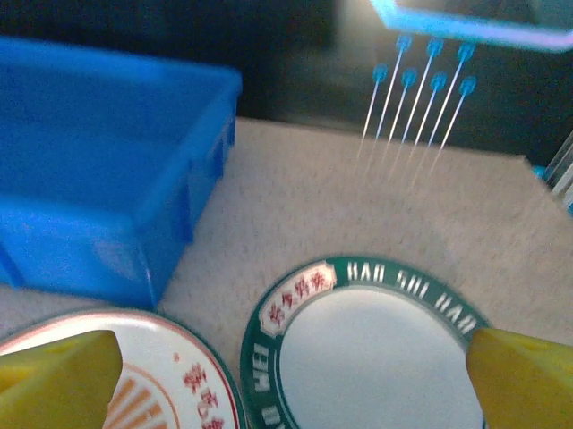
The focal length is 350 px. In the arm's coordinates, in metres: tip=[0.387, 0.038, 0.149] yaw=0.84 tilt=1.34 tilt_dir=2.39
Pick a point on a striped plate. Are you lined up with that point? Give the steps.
Striped plate: pixel (153, 384)
Spot straight below the gripper: below the picture
Offset right in the picture ≈ -0.070 m
Offset up in the picture ≈ 0.046 m
Picture right, in the arm's axes = (cos(yaw), sin(yaw)) = (cos(0.84), sin(0.84)) = (0.667, 0.745)
Picture up, in the arm's axes = (-sin(yaw), cos(yaw)) = (-0.745, 0.667)
Move = offset right × picture right + offset up × picture up = -0.070 × (0.667, 0.745) + 0.046 × (-0.745, 0.667) = (-0.081, -0.021) m
New position = tip + move = (0.387, 0.038) + (-0.081, -0.021) = (0.306, 0.017) m
Length of the move = √((-0.081)² + (-0.021)²) = 0.084 m
Lined up (within 0.02 m)? 0.084 ≥ 0.02, so no
